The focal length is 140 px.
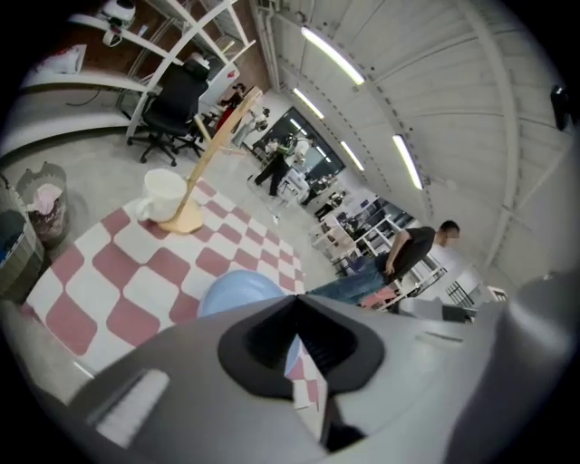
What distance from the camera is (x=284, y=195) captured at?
4.167 meters

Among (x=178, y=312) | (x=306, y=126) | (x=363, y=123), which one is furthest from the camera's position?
(x=306, y=126)

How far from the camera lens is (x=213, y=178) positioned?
70.29 inches

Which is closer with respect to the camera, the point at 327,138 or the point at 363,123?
the point at 363,123

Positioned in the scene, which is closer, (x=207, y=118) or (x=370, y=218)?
(x=207, y=118)

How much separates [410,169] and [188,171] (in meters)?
3.568

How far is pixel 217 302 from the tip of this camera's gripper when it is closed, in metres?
0.238

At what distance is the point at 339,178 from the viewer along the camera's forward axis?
468.3 centimetres

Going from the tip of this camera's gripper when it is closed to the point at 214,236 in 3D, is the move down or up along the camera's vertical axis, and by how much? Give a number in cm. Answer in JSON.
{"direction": "up", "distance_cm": 3.6}

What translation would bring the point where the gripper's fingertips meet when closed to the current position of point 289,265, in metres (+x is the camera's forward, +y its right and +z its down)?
(0.478, -0.024, 0.100)

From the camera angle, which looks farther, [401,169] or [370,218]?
[370,218]

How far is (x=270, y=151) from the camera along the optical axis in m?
4.764

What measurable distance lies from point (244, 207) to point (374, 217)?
4671 mm

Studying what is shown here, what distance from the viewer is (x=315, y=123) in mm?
4258

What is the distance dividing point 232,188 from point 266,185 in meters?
1.588

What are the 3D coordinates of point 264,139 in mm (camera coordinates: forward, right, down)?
(4634, -1123, -3540)

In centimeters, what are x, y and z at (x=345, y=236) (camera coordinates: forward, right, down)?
(293.1, 117.6, 12.8)

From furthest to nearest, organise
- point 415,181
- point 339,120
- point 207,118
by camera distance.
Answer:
1. point 339,120
2. point 415,181
3. point 207,118

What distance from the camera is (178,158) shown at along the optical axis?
4.512 feet

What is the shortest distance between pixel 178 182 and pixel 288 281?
474 mm

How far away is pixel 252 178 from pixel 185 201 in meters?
3.019

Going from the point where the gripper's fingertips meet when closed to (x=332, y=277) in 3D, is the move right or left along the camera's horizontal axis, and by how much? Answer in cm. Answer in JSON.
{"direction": "right", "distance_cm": 79.4}

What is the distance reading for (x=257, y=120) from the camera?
3416mm

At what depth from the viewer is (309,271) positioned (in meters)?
2.132

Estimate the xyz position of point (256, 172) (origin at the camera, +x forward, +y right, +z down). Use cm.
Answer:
(362.2, -102.8, -164.2)

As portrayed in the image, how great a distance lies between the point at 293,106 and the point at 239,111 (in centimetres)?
586.0

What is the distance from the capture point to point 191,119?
1.160 meters
